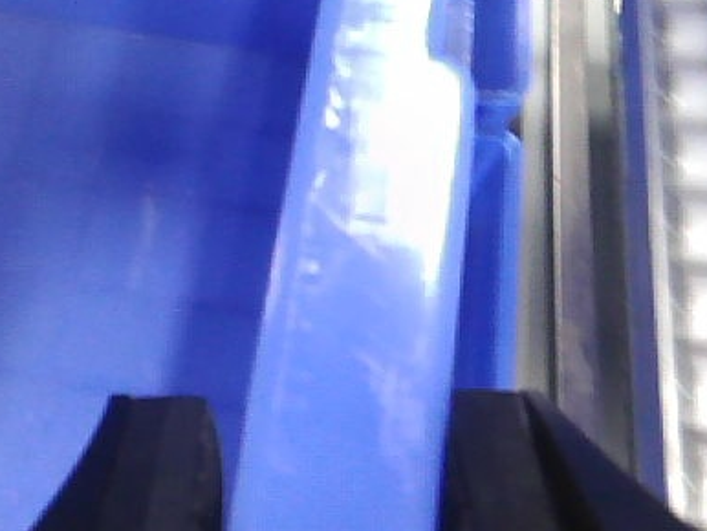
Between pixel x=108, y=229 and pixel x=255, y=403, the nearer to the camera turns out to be pixel x=255, y=403.
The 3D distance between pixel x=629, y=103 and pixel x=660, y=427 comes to 0.17 meters.
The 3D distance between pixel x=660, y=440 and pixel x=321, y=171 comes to 0.28 meters.
